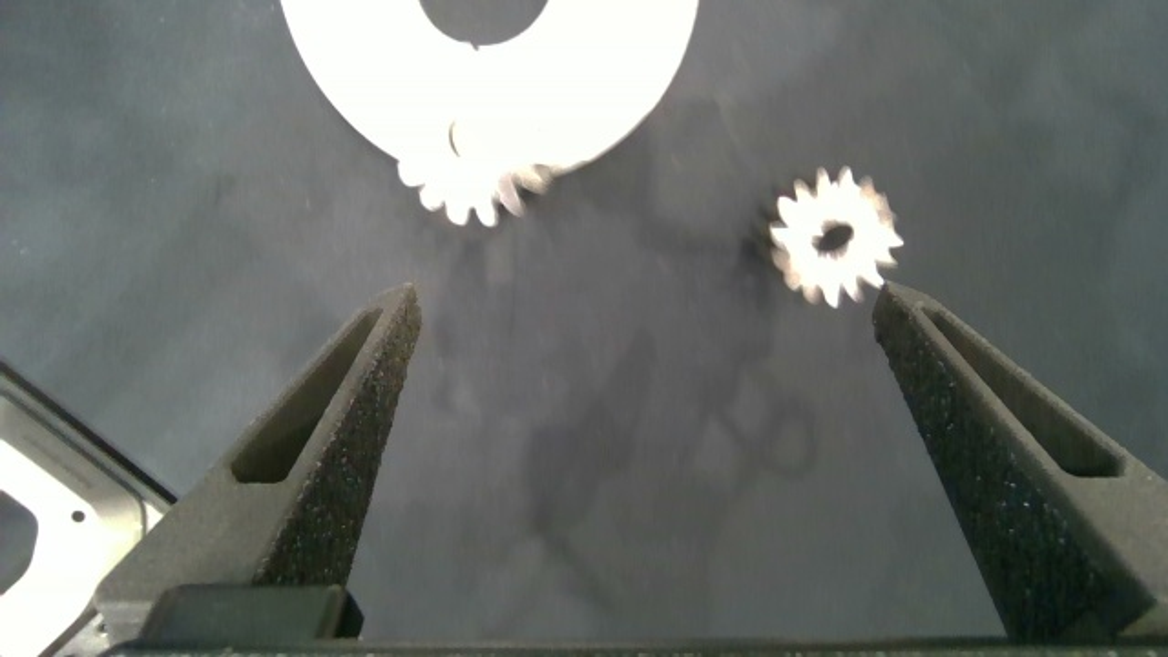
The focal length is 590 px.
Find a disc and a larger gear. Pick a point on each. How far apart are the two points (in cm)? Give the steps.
Disc: at (621, 83), depth ≈ 20.4 cm
Larger gear: at (479, 174), depth ≈ 21.5 cm
Difference in the image plane ≈ 5.9 cm
Depth difference = 21.5 - 20.4 = 1.1 cm
Distance = √(difference in the image plane² + depth difference²) = √(5.9² + 1.1²) = 6.0 cm
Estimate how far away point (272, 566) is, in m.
0.068
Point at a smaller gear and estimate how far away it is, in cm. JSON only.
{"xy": [836, 238], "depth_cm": 20.3}
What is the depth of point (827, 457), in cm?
25.2
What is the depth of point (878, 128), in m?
0.212
